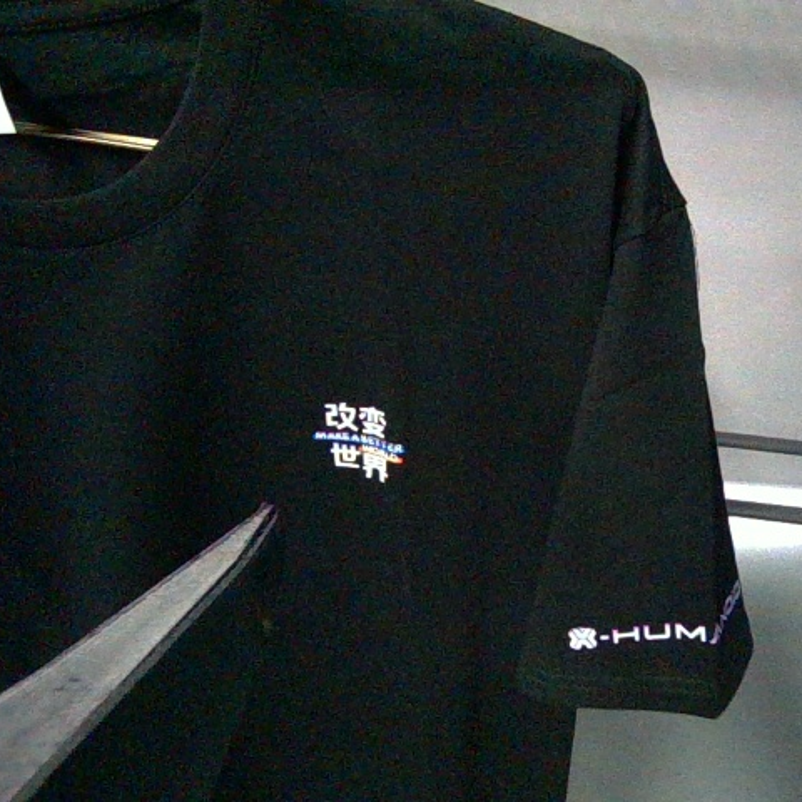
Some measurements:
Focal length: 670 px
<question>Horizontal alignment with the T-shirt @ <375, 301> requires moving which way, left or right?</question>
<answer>Left</answer>
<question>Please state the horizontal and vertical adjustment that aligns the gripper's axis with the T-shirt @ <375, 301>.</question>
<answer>Left: 2.3 in, down: 1.5 in</answer>
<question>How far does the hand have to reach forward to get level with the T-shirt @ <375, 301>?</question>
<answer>About 7.7 in</answer>
